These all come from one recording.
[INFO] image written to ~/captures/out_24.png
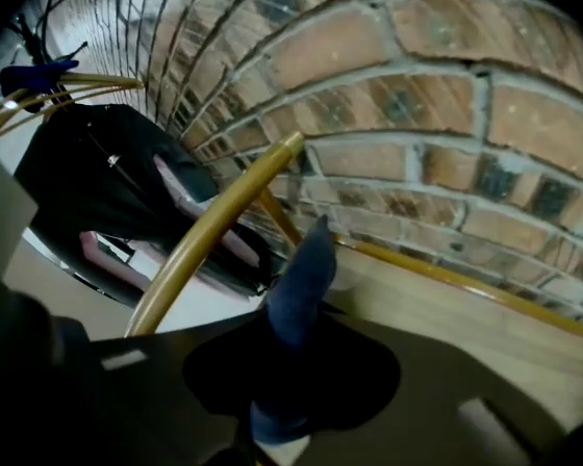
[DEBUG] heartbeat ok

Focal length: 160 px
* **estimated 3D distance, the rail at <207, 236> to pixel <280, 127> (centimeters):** 17.1
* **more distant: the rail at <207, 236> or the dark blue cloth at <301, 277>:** rail
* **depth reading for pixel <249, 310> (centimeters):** 95.2
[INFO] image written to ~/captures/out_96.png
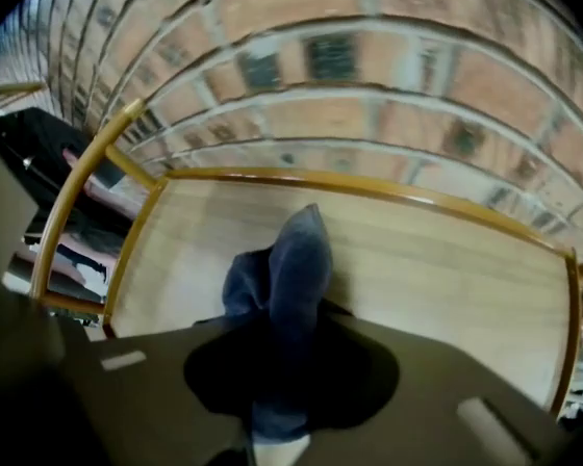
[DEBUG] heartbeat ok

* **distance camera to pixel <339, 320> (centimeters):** 7.6
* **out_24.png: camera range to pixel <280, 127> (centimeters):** 19.2
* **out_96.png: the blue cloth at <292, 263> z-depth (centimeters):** 8.7
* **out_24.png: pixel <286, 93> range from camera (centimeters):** 14.3
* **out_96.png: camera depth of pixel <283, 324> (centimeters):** 8.0
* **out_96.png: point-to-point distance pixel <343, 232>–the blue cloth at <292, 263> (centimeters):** 5.4
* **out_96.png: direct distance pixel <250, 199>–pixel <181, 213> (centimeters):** 10.4
